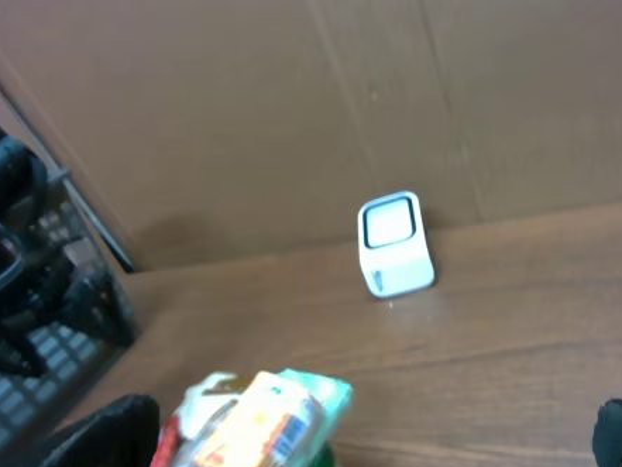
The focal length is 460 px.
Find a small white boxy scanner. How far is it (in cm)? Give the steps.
Pixel: (397, 261)
Edges: (359, 252), (425, 237)
Apparent size = sqrt((425 - 359)^2 + (252 - 237)^2) = 68 px
Real size ≈ 8.9 cm
Depth = focal length * real size / apparent size = 460 * 8.9 / 68 = 60.2 cm
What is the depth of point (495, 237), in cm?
64.6
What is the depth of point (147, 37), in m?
0.70
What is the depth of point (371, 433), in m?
0.43
